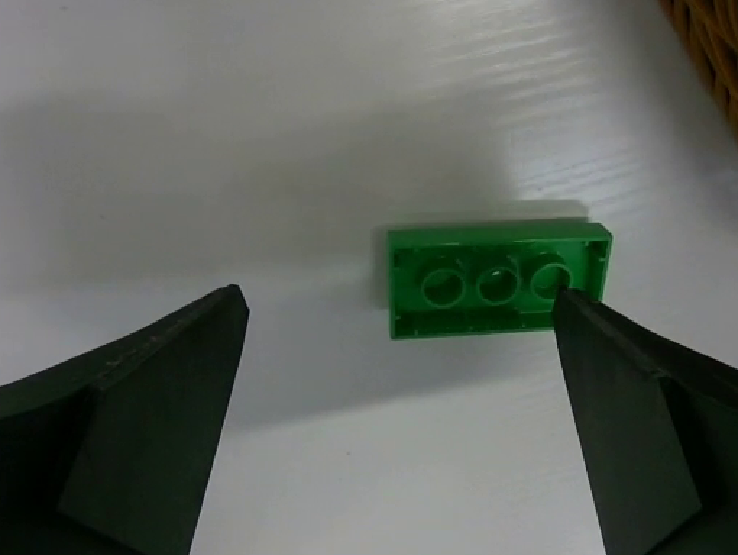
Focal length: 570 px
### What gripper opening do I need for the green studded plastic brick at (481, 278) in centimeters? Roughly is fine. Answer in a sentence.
That'd be about 3 cm.

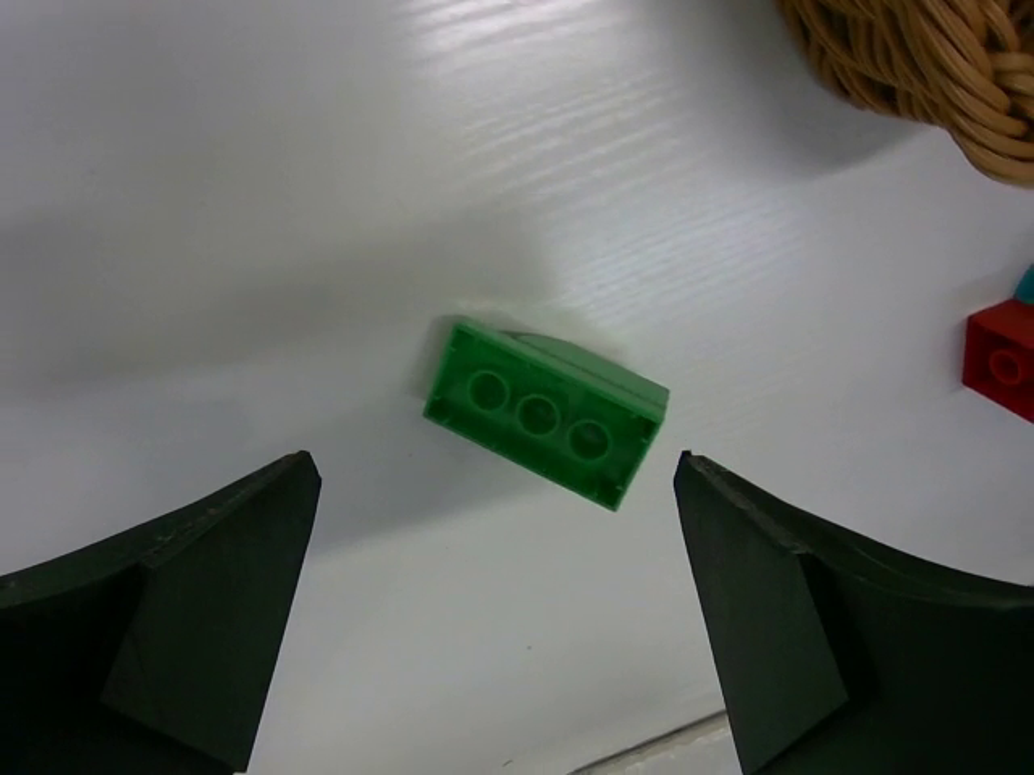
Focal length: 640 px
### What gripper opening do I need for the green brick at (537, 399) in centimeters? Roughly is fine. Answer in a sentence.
That'd be about 4 cm.

